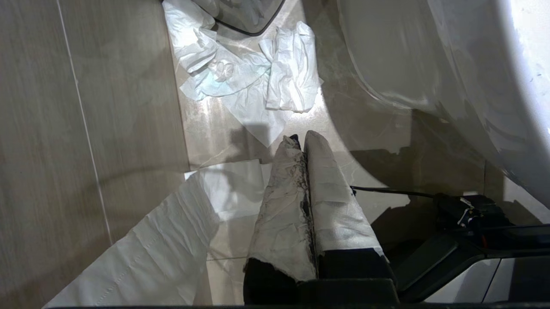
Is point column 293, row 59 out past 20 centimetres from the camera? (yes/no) yes
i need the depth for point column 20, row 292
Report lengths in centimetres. 20.3 centimetres.
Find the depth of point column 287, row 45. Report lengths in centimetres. That's 51.7 centimetres.
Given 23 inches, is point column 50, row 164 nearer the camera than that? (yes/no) yes
